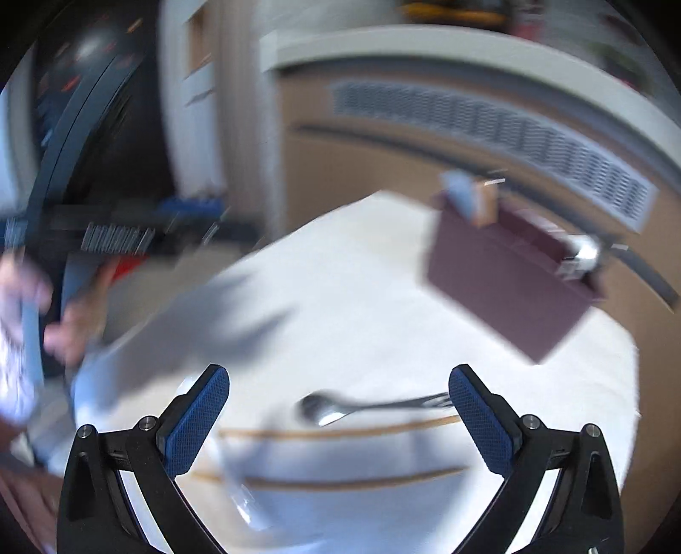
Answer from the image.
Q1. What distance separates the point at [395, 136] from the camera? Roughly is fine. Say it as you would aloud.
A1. thirty-nine centimetres

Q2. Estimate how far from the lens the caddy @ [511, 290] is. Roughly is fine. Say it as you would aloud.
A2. twenty centimetres

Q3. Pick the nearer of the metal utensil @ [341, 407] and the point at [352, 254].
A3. the metal utensil @ [341, 407]

